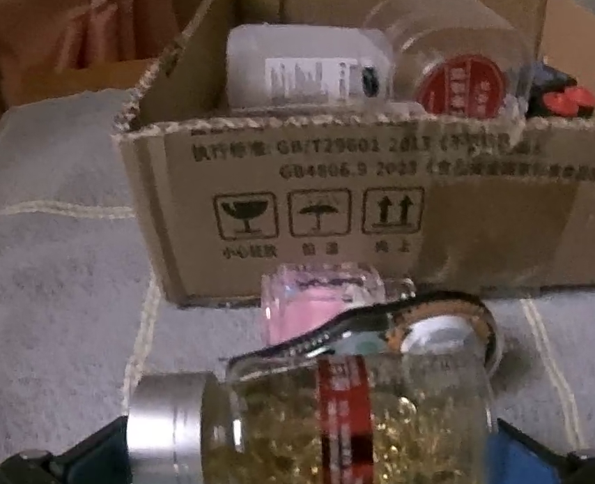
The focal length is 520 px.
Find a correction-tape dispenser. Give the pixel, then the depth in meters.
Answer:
[423,326], 0.150 meters

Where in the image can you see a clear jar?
(458, 68)

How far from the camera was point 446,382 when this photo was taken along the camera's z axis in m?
0.120

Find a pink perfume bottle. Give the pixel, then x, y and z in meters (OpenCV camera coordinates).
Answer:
[318, 295], at (0.007, 0.017, 0.164)

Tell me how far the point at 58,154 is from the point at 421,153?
0.228 m

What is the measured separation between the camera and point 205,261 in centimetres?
18.2

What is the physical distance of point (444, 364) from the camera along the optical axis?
0.407 feet

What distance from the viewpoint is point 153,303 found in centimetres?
20.0

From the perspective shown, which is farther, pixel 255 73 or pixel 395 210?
pixel 255 73

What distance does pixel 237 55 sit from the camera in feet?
0.810

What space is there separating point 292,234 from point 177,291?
51 millimetres

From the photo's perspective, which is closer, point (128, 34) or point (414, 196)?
point (414, 196)

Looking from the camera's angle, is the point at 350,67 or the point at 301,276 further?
the point at 350,67

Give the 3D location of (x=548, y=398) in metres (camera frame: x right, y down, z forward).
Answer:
(0.089, 0.054, 0.162)

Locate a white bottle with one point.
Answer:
(297, 65)

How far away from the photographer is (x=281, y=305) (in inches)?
6.41

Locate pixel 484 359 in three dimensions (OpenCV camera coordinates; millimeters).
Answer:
(60, 37, 155)

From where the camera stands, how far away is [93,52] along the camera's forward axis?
525 millimetres

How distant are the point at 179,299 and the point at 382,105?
118mm

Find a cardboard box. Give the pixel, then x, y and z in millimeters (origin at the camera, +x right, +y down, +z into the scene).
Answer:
(458, 208), at (53, -12, 168)

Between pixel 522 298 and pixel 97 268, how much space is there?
181 mm

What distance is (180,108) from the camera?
0.700 ft
